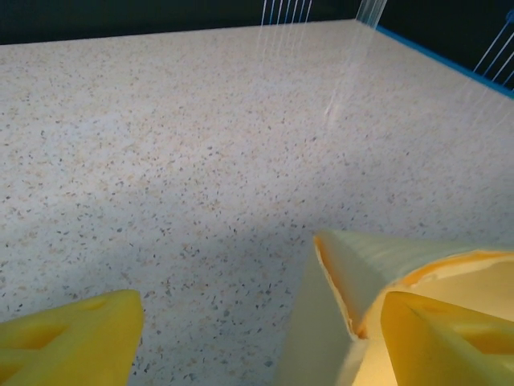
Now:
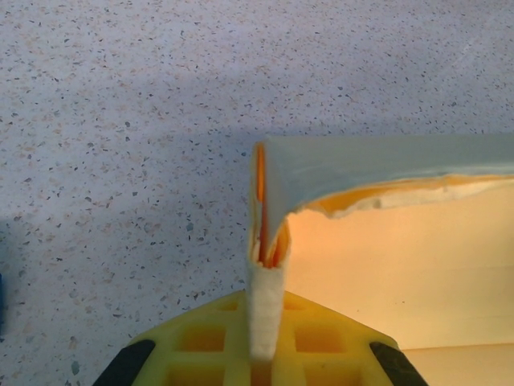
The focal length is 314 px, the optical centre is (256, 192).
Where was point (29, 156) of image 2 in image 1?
out of view
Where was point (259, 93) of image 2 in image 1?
[130, 170]
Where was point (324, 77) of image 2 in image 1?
[193, 142]
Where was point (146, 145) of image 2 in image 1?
[4, 249]
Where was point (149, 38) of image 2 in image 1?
[5, 144]
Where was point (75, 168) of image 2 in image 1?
out of view
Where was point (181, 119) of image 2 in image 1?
[46, 213]
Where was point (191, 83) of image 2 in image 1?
[55, 176]
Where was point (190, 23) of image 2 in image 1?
[51, 123]
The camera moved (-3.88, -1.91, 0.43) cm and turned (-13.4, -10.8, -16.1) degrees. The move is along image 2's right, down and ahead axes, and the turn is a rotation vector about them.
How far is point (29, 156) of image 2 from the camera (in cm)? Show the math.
Match in image 1: out of view, so can't triangulate
Estimated depth ≈ 18.5 cm
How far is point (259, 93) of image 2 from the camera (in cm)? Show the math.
Match in image 1: (130, 170)
Lens distortion: small
Corrected for the turn = (130, 170) rotated by (13.4, 10.8, 16.1) degrees = (210, 71)
Disparity in x = 210 - 259 = -49 px
Pixels from centre = 210 - 256 = -46 px
Depth = (focal length * move right - pixels from centre * move ahead) / disparity = (314 * (-3.88) - (-46) * 0.43) / (-49) = (-1218.32 - (-19.78)) / (-49) = -1198.54 / (-49) = 24.5 cm
